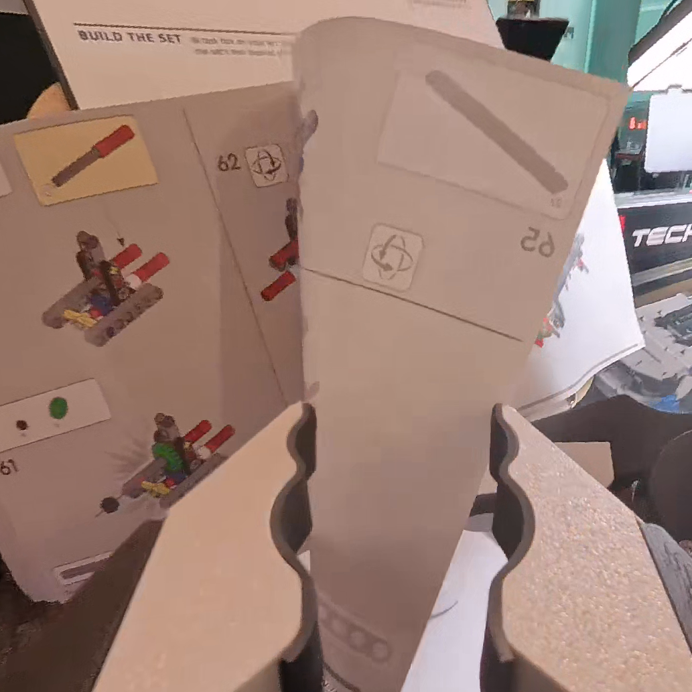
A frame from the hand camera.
Q1. Find the distance between the spot at pixel (531, 101) and the camera. (in centimeters) Number only.
A1. 13.1

Q2. farther from camera: the spot at pixel (118, 61) than the spot at pixel (493, 189)? Reply YES or NO.
A2. YES

Q3. Please compare the spot at pixel (591, 595) and the spot at pixel (260, 135) and say which is nearer to the camera.
A3. spot at pixel (591, 595)

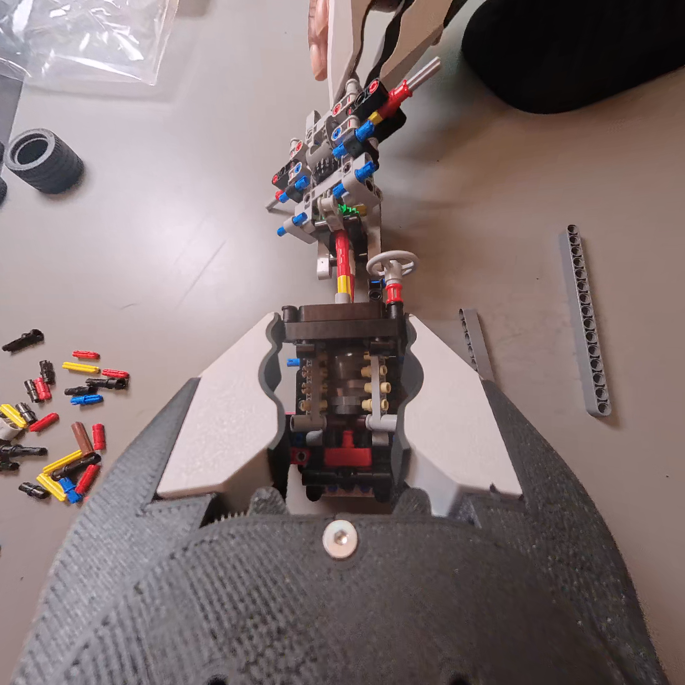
Q4. Find the distance between the spot at pixel (581, 668) and the camera. (in centimeters) Number only.
A4. 3.8

Q5. farther from camera: the spot at pixel (480, 70) than the spot at pixel (341, 270)? Reply YES or NO.
A5. YES

Q6. Please compare the spot at pixel (144, 283) and the spot at pixel (593, 423) and say which is nearer to the camera.
A6. spot at pixel (593, 423)

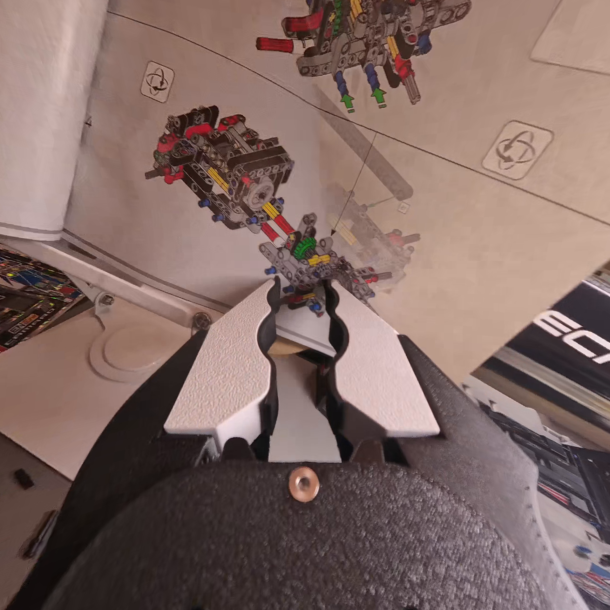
Q7. Find the distance between the spot at pixel (295, 232) and the camera. (in centimeters) Number only.
A7. 12.9

Q8. farther from camera: the spot at pixel (114, 214) than the spot at pixel (35, 392)? Reply YES or NO.
A8. NO

